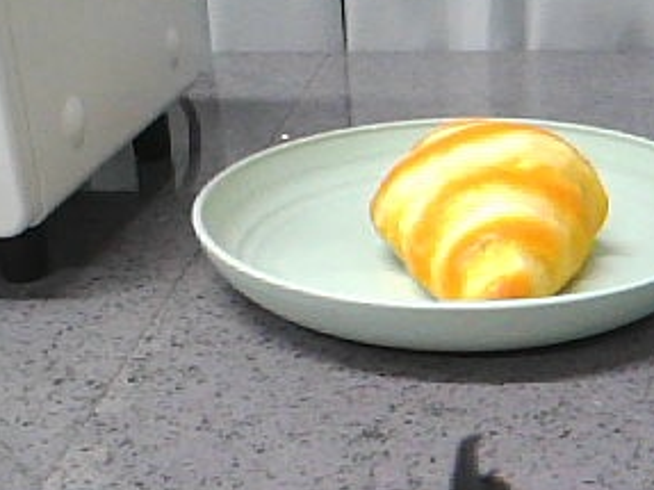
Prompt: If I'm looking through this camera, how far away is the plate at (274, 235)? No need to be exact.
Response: 44 cm

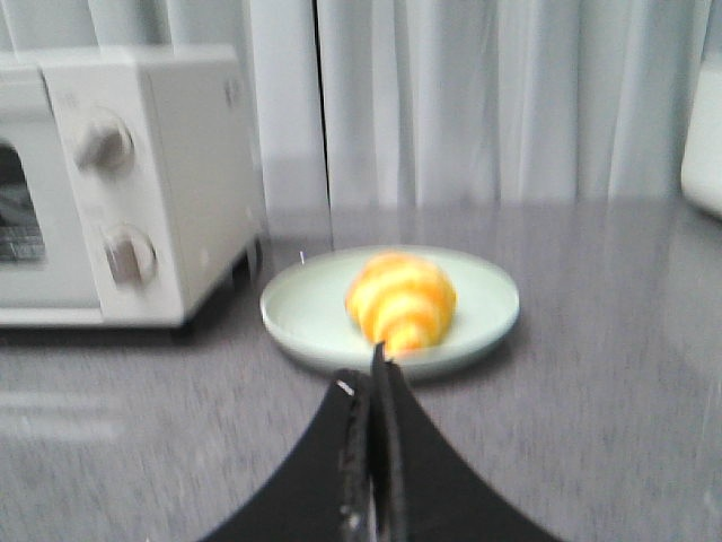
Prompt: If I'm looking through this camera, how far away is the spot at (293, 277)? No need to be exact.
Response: 48 cm

